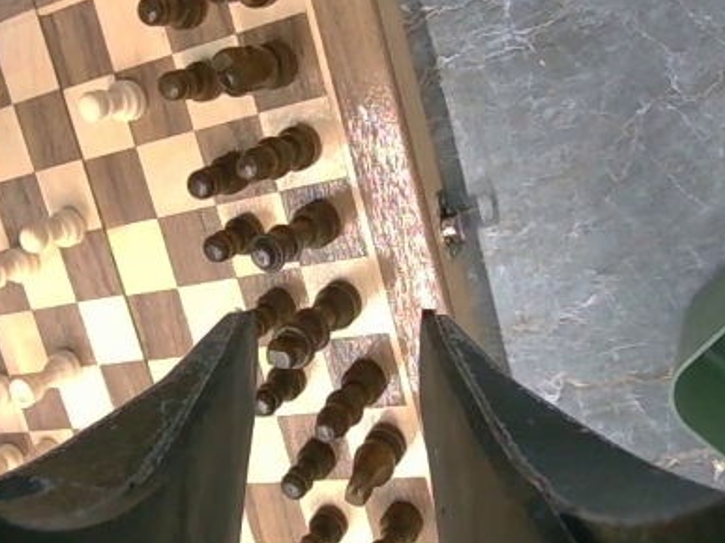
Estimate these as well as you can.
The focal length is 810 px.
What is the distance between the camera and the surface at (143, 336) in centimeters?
35.6 centimetres
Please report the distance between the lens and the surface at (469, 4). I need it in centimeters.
28.7 centimetres
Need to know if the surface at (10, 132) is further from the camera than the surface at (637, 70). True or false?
True
